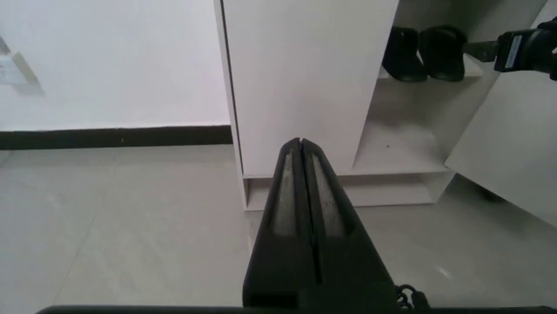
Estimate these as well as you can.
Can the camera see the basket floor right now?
No.
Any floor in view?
Yes.
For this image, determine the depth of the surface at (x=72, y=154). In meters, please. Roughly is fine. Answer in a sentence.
Measured from the camera, the surface at (x=72, y=154) is 0.66 metres away.
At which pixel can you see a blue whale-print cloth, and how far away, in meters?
There isn't a blue whale-print cloth in this view.
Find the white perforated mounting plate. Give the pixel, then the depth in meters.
I can't spot any white perforated mounting plate.
